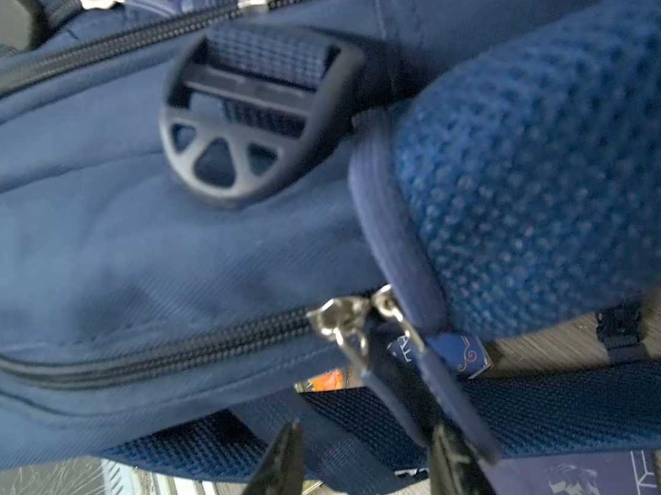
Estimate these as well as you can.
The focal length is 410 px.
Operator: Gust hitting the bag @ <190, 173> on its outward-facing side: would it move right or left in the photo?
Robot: right
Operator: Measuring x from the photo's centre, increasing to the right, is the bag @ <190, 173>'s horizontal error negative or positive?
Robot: negative
